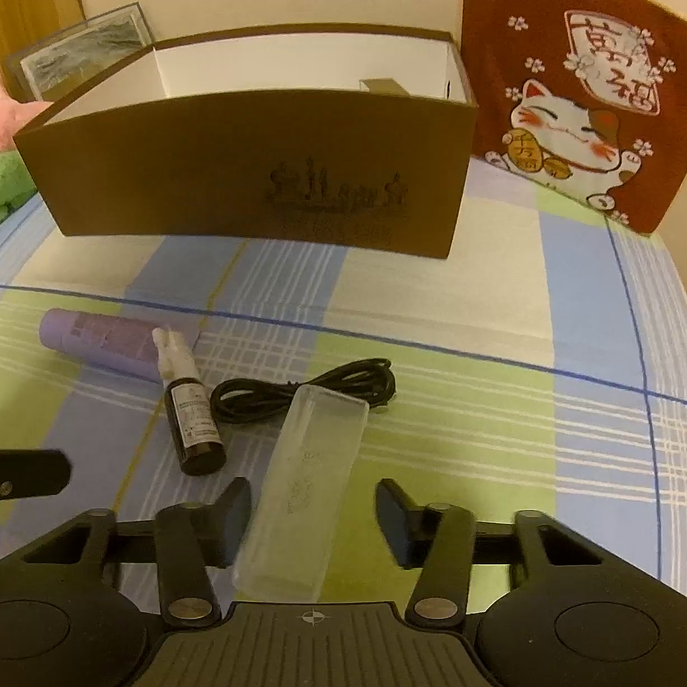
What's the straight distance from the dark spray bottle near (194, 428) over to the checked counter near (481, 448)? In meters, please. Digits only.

0.147

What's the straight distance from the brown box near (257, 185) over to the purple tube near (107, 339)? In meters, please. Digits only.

0.138

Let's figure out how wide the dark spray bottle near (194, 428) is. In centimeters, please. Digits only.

2.3

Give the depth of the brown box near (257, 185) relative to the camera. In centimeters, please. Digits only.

25.1

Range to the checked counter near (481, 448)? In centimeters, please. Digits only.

20.6

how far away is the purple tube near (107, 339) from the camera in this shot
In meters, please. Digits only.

0.236

